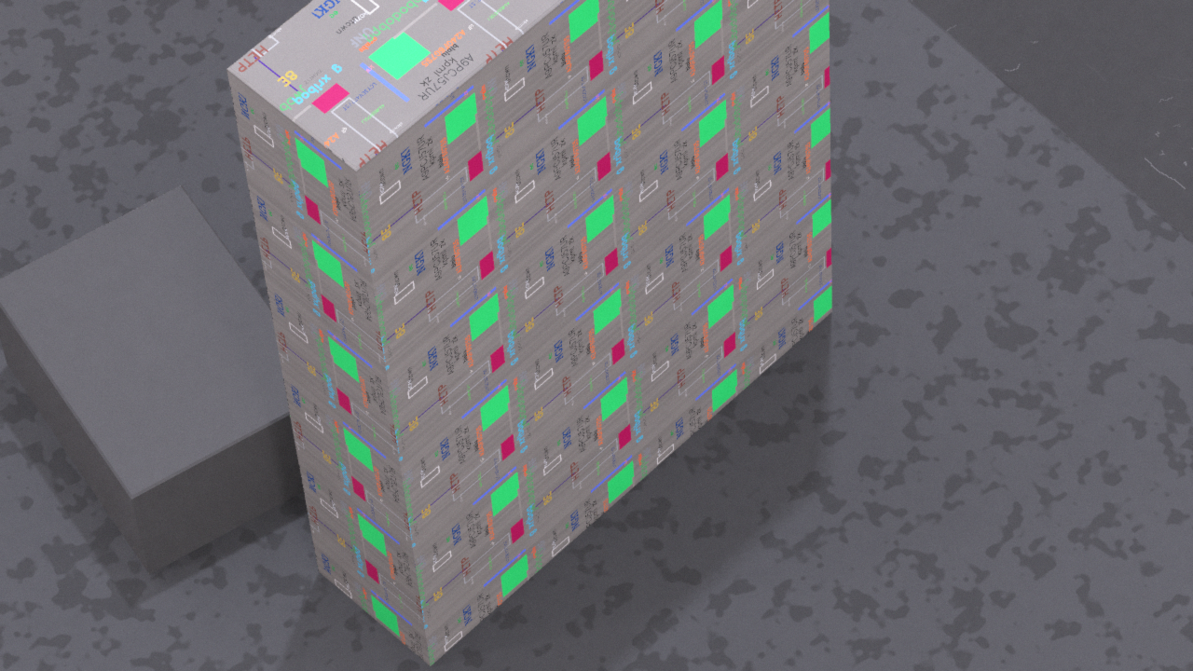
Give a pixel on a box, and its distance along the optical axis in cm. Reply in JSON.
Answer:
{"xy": [522, 264], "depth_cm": 148.9}

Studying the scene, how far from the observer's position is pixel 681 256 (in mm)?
1571

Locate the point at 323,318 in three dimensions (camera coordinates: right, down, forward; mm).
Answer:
(-85, -5, 1474)

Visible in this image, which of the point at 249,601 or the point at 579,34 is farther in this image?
the point at 249,601

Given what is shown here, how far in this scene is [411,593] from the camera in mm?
1579

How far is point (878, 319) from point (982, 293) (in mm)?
39

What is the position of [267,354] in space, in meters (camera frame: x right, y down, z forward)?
(-0.114, 0.007, 1.629)

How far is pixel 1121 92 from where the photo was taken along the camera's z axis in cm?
254.6

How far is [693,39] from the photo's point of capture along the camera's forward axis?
1.486 metres

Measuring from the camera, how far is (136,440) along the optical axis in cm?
161.1

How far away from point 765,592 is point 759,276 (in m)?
0.109

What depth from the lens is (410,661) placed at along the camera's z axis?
63.59 inches

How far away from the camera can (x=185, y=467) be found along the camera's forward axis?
160.4cm

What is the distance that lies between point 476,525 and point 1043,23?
1.066 metres

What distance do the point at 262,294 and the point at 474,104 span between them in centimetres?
31.5

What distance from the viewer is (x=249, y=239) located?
171.9 cm

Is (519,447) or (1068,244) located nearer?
(519,447)
